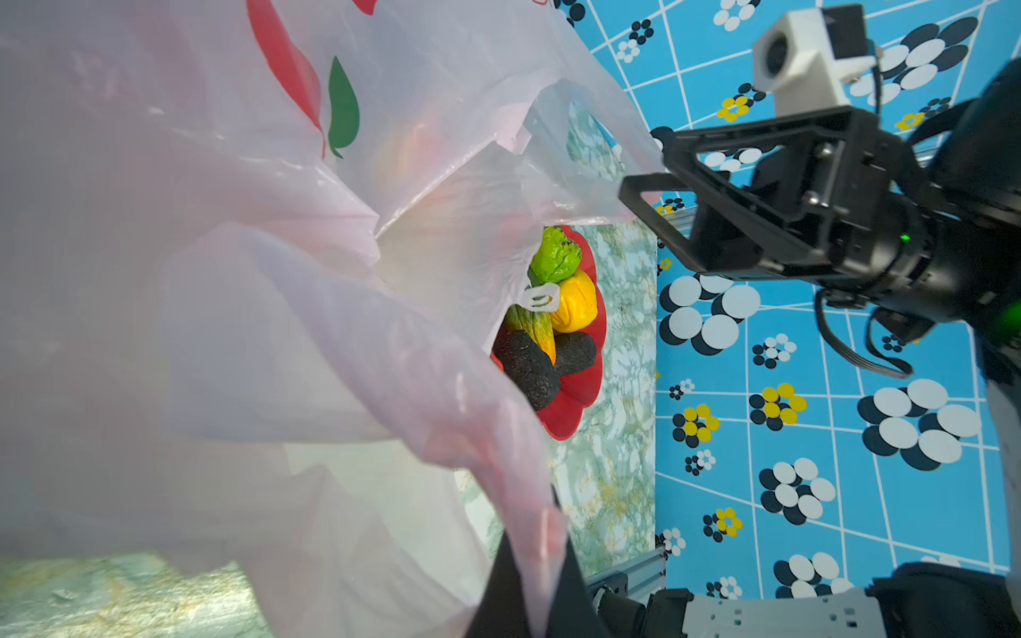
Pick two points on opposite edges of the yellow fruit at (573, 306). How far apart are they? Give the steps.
Physical span ≈ 6.3 cm
Edges: (570, 277), (576, 331)
Span in the image = √((576 - 570)² + (331 - 277)²) = 54 px
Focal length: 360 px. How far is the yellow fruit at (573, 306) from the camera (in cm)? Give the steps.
Distance from the camera = focal length · physical span / span in the image = 360 · 6.3 / 54 = 42.0 cm
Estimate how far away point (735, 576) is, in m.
0.671
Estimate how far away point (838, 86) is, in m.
0.194
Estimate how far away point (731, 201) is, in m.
0.180
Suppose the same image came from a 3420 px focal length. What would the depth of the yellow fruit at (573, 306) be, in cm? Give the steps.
Distance from the camera = focal length · physical span / span in the image = 3420 · 6.3 / 54 = 399.0 cm
